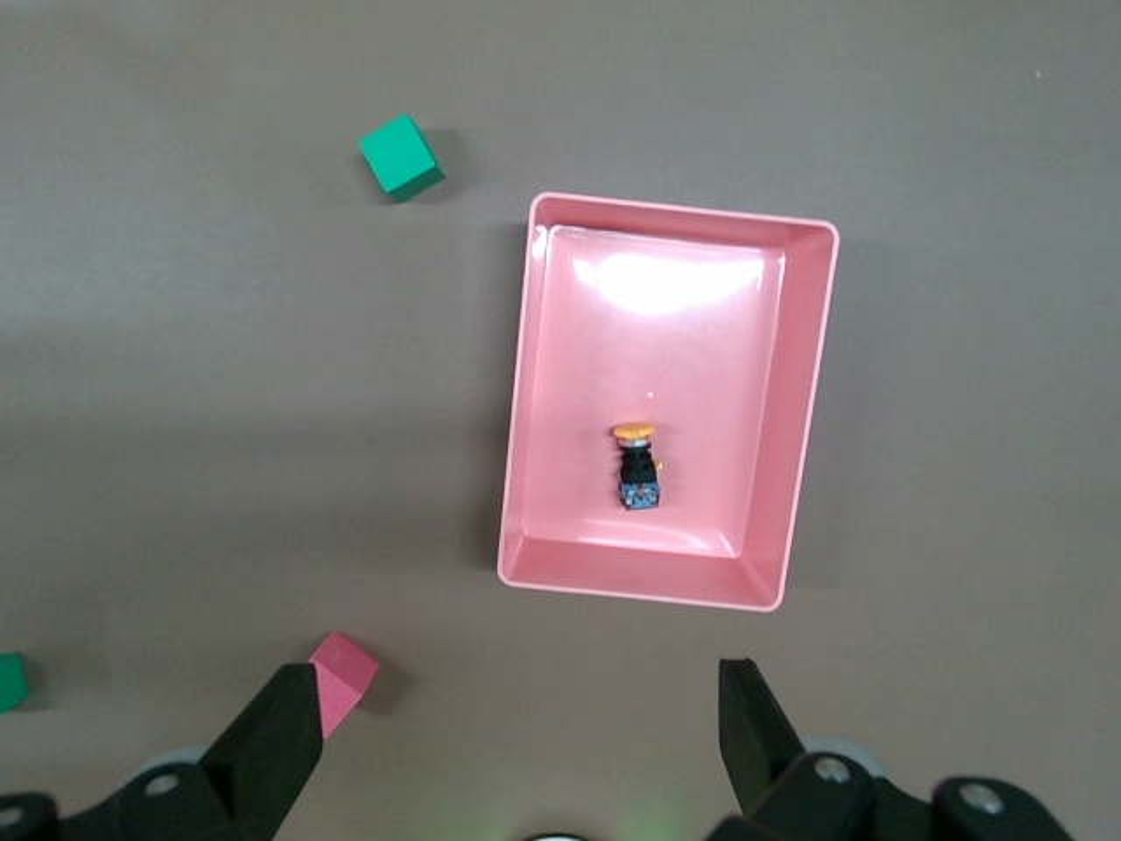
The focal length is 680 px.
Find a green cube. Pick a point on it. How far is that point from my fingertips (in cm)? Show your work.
Where the fingertips would meet: at (519, 670), depth ≈ 16.4 cm
Green cube: at (403, 162), depth ≈ 56.8 cm
Forward = object depth − fingertip depth = 56.8 − 16.4 = 40.4 cm
Right of the fingertips ≈ -12.4 cm
Down from the fingertips ≈ -27.9 cm
Total distance = √(forward² + right² + down²) = √(40.4² + (-12.4)² + (-27.9)²) = 50.6 cm
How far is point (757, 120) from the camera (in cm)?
60.0
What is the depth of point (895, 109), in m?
0.596
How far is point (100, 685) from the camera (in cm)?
70.3
